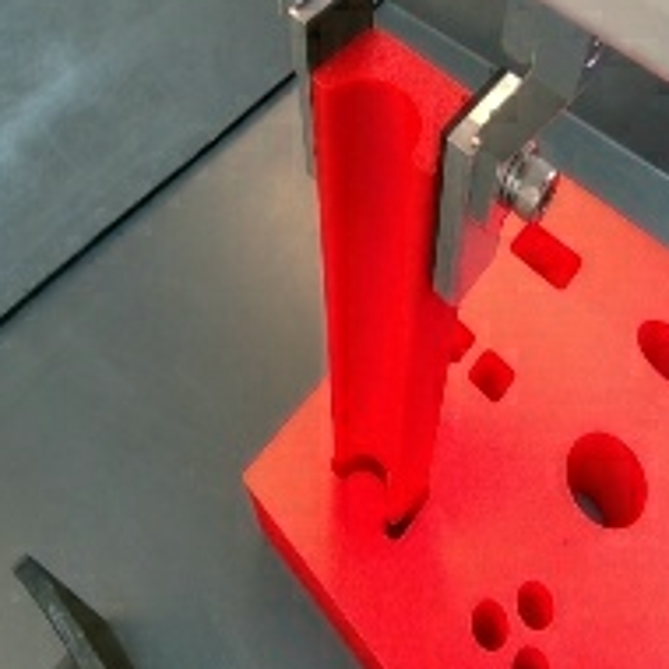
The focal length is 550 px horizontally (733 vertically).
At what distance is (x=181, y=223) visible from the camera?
0.387 meters

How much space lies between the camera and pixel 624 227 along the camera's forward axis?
299 millimetres

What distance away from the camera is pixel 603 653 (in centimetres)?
20.7

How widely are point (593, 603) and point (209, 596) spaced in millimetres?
177

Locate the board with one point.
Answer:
(378,498)

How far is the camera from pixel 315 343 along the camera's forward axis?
33.7 centimetres

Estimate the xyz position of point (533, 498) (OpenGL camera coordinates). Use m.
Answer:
(0.087, -0.054, -0.236)

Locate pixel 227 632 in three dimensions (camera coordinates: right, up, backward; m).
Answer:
(-0.051, -0.108, -0.269)

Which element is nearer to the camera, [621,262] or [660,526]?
[660,526]

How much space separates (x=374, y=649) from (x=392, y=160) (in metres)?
0.149

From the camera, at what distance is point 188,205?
39.4cm

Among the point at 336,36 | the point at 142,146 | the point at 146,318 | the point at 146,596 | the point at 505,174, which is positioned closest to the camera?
the point at 505,174

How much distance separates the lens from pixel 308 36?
0.404 feet

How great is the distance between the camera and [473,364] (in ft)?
0.880

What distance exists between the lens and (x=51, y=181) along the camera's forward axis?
37.1 cm

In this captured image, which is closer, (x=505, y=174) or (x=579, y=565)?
(x=505, y=174)

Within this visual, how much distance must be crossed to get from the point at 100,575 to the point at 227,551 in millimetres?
64

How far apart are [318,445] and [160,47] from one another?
27.3 cm
